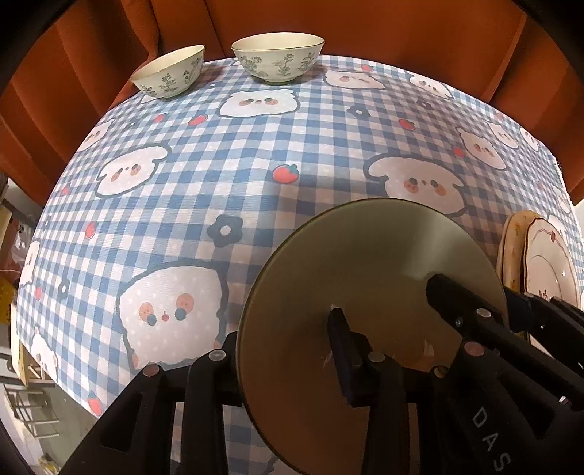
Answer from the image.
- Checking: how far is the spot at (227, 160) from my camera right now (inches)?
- around 7.7 in
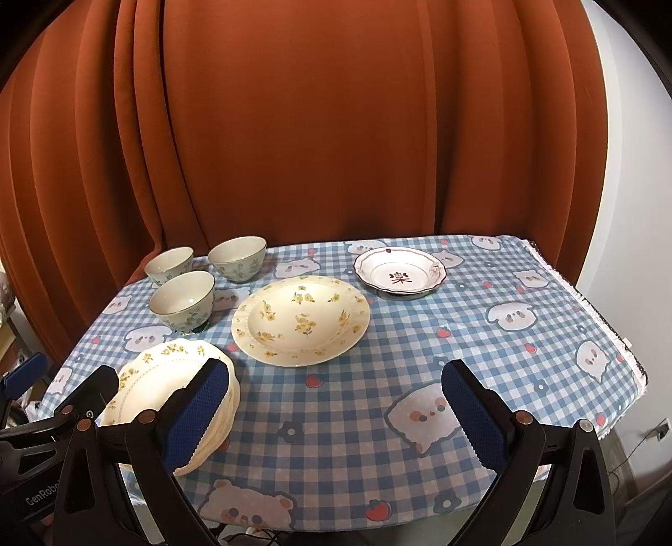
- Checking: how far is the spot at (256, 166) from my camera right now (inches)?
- around 20.7 in
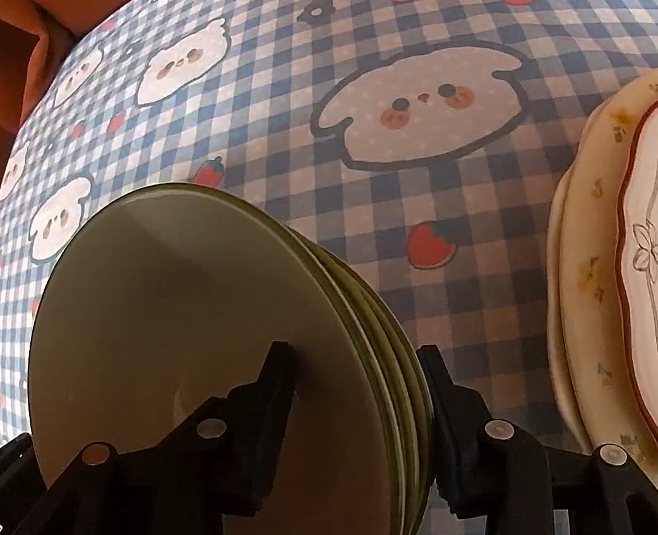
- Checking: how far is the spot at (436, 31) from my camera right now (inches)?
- around 7.8 in
